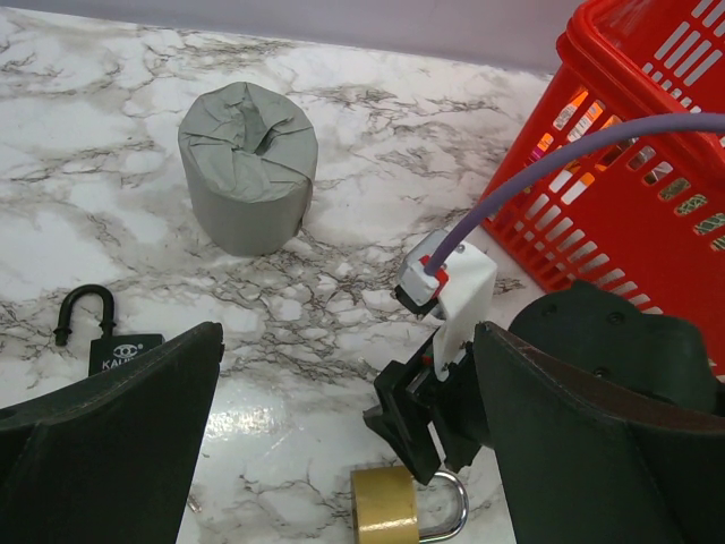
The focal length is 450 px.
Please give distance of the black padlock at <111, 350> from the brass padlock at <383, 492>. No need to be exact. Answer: about 24cm
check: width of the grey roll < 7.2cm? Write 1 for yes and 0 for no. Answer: 0
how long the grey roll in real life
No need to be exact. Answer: about 15cm
